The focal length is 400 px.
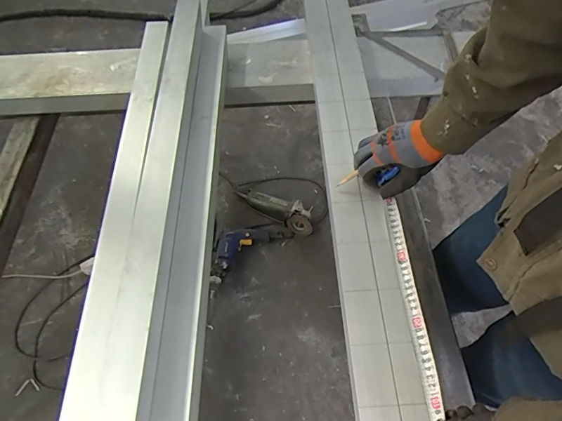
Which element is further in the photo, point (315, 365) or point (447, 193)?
point (447, 193)

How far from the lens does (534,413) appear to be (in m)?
0.377

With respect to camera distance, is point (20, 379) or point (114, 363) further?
point (20, 379)

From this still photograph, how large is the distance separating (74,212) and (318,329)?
37.03 inches

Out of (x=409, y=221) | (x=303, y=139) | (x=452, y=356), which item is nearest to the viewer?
(x=452, y=356)

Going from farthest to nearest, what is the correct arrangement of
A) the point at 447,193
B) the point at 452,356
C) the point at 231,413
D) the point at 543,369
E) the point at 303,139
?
the point at 303,139, the point at 447,193, the point at 231,413, the point at 452,356, the point at 543,369

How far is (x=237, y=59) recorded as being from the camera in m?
0.899

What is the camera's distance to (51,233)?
1378 mm

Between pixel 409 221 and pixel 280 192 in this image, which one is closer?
pixel 409 221

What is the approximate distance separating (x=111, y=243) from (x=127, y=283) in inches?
4.00

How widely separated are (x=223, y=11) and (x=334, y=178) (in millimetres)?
1731

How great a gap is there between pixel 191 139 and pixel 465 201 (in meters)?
1.077

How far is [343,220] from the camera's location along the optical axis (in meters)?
0.632

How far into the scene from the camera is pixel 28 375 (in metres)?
1.152

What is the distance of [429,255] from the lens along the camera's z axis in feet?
2.316

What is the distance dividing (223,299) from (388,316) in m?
0.787

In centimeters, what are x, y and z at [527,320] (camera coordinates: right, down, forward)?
(27.7, 12.3, 45.1)

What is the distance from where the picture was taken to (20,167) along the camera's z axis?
84.0cm

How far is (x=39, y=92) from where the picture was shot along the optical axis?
0.857 m

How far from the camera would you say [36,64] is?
35.34 inches

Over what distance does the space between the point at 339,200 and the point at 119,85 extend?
54.8 centimetres

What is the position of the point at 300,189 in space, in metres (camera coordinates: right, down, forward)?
(0.069, -0.077, 1.447)

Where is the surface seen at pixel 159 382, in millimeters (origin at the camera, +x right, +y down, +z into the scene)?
(-157, 223, 520)
